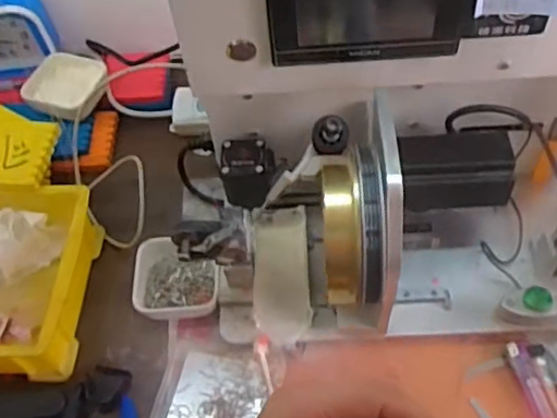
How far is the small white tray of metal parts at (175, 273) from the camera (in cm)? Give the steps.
Opposite edges: (132, 278), (219, 278)
Real size ≈ 8.5 cm
Size in pixels = 219 - 132 = 87 px
Focal length ≈ 620 px
Depth = focal length * real size / size in pixels = 620 * 8.5 / 87 = 60.6 cm
